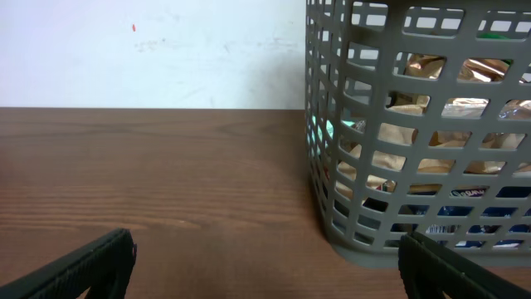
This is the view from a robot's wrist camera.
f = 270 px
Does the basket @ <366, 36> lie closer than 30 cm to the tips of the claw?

yep

